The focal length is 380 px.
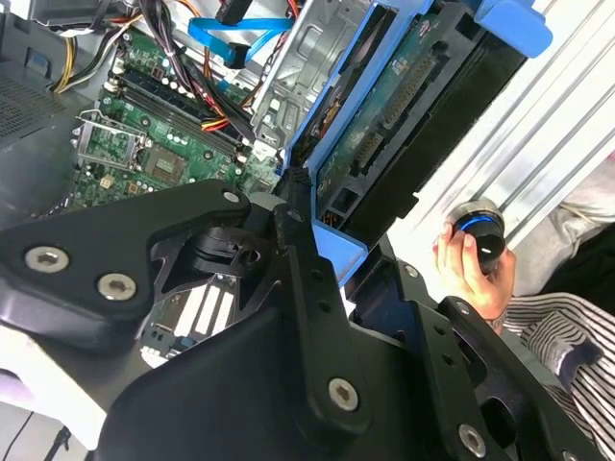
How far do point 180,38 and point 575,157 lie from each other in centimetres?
46.0

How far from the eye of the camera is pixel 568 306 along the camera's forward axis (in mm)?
724

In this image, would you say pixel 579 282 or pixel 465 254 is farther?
pixel 579 282

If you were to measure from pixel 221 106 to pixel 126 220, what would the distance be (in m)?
0.283

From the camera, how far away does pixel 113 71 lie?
0.371m

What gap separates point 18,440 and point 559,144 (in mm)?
1660

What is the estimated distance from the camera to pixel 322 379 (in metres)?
0.063

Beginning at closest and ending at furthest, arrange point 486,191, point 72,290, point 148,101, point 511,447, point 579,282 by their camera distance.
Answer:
1. point 72,290
2. point 511,447
3. point 148,101
4. point 486,191
5. point 579,282

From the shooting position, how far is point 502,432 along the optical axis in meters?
0.090

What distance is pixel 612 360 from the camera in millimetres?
575

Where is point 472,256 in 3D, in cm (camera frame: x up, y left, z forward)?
(-3.2, -19.2, 43.7)

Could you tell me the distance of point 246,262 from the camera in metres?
0.107

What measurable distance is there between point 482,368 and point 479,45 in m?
0.082

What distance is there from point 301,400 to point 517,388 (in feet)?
0.203

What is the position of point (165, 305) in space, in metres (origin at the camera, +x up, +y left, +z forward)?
(-0.092, 0.167, 0.456)

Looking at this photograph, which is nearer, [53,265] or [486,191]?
[53,265]

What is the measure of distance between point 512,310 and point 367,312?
32.07 inches

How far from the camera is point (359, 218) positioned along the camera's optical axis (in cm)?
12.2

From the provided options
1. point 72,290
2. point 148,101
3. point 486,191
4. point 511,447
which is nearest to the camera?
point 72,290

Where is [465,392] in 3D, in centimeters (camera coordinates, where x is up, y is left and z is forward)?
(-3.3, -3.2, 7.6)

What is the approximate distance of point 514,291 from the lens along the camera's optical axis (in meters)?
0.795

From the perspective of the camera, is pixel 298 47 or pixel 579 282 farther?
pixel 579 282

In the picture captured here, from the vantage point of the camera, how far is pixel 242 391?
63 millimetres
